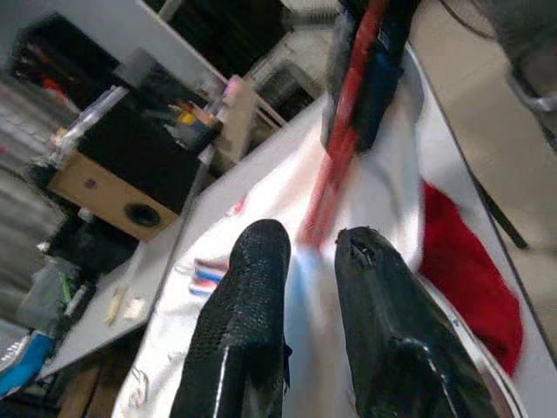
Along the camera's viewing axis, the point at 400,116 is 23.0 cm out.
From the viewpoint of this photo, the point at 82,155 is 92.2 cm away.
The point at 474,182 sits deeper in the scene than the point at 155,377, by 10.0 cm.
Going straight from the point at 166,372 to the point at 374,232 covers 28.9 cm.
